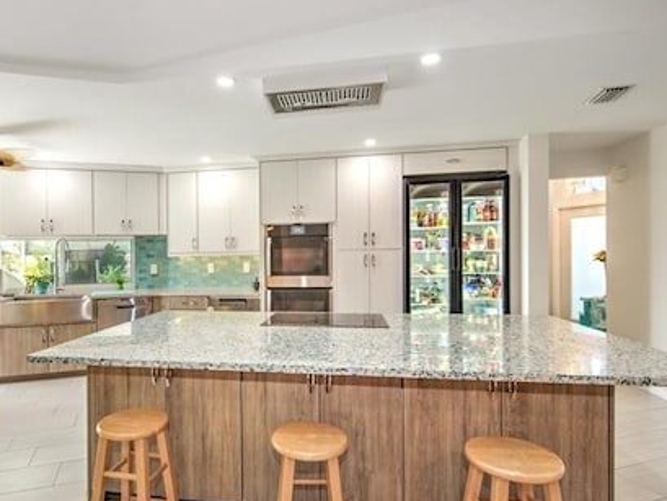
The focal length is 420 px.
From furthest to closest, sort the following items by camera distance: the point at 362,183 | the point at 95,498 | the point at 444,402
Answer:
the point at 362,183 → the point at 444,402 → the point at 95,498

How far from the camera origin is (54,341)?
13.3ft

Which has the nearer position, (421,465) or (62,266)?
(421,465)

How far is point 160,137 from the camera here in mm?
3516

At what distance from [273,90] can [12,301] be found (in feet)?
11.8

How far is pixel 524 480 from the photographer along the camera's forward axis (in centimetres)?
143

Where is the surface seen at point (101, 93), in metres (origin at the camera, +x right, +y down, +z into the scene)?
(-1.47, -0.99, 2.50)

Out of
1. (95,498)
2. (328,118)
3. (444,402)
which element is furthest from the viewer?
(328,118)

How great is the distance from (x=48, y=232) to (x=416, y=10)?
4.20 meters

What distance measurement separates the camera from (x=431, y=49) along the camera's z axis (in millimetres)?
2162

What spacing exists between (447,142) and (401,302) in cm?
155

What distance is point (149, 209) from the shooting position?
4.71m

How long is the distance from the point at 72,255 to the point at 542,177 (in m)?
4.93

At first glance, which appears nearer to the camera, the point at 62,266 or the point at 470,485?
the point at 470,485

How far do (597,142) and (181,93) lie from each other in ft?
13.4

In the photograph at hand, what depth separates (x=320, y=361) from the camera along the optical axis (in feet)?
5.14

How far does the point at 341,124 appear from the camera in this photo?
135 inches

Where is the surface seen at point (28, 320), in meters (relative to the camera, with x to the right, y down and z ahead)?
(-3.14, 0.72, 3.95)

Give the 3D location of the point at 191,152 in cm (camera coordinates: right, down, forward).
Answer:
(-144, -99, 410)

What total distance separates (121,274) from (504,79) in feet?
14.2

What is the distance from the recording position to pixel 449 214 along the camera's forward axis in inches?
163

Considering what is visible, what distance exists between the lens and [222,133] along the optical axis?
11.4 feet
